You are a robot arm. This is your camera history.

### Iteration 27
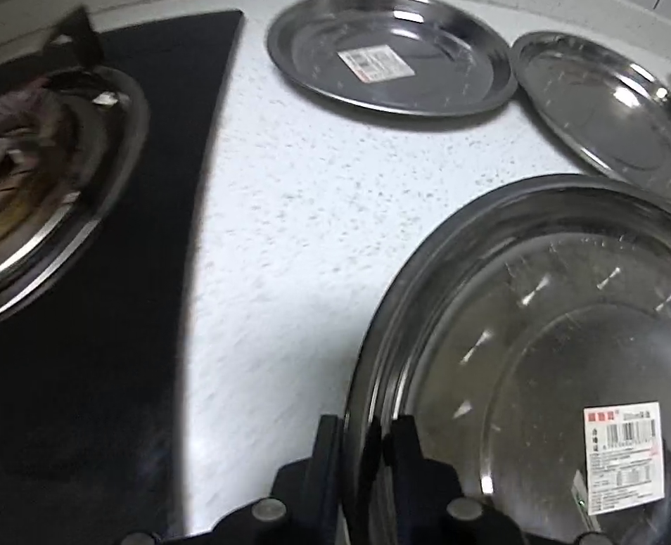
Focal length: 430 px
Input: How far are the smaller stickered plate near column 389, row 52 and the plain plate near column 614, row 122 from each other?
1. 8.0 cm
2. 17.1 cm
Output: 2
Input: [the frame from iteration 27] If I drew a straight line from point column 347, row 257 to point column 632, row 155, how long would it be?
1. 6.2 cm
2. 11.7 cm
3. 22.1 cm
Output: 3

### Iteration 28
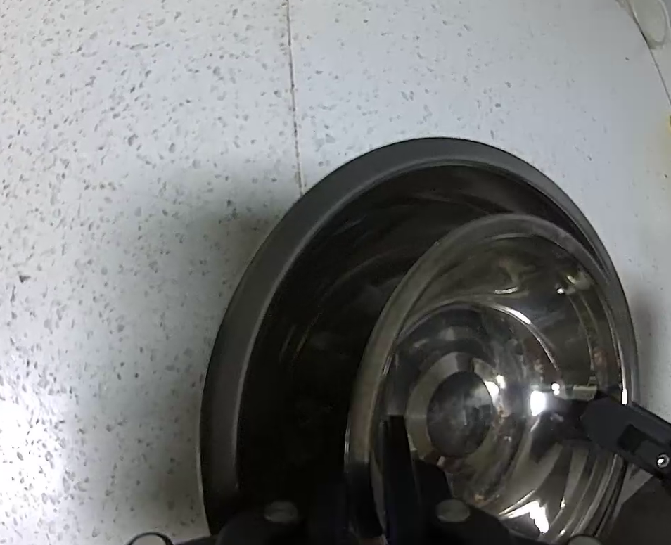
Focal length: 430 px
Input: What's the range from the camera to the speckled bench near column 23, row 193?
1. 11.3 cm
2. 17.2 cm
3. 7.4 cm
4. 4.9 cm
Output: 1
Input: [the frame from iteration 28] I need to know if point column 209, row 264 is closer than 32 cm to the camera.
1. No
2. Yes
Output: 2
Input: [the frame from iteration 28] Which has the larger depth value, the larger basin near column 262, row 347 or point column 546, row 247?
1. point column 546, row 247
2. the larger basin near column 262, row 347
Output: 1
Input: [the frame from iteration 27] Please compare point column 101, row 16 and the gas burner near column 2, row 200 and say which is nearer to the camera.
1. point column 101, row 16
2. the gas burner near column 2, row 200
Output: 2
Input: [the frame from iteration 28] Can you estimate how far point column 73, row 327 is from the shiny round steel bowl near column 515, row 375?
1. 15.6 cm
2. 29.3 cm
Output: 1
